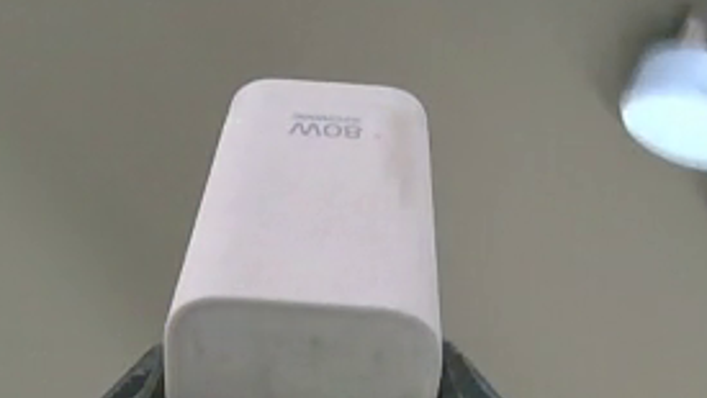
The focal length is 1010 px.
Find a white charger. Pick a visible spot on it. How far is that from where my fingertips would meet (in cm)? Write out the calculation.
Where the fingertips would meet: at (303, 358), depth: about 14.9 cm
White charger: at (299, 342), depth: about 11.0 cm
Forward = object depth - fingertip depth = 11.0 - 14.9 = -3.9 cm
Right of the fingertips: about 0.0 cm
Down from the fingertips: about -0.7 cm
Straight-line distance = sqrt(forward^2 + right^2 + down^2) = sqrt((-3.9)^2 + 0.0^2 + (-0.7)^2) = 4.0 cm
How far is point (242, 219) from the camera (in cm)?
12.1
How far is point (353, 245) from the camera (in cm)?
11.8
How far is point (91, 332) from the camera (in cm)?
36.8
